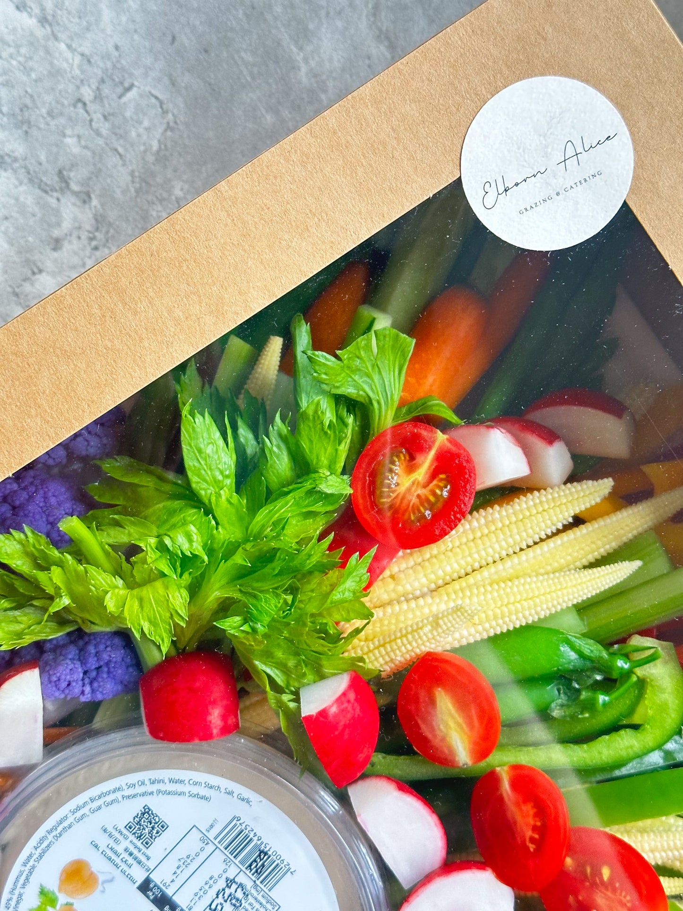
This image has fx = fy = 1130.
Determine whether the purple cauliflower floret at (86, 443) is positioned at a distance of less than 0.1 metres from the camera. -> No.
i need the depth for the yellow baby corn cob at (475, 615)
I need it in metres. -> 0.295 metres.
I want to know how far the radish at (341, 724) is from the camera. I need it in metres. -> 0.284 metres.
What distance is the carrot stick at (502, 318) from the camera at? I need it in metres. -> 0.301 metres.
